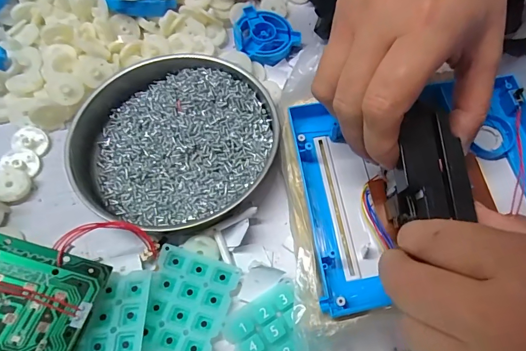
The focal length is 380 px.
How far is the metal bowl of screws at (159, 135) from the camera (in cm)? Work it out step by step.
Edge pixels: (65, 145), (279, 145)
Physical size ≈ 14.9 cm
Size in pixels = 279 − 65 = 214 px
Distance from the camera = focal length × physical size ÷ size in pixels = 380 × 14.9 ÷ 214 = 26.5 cm
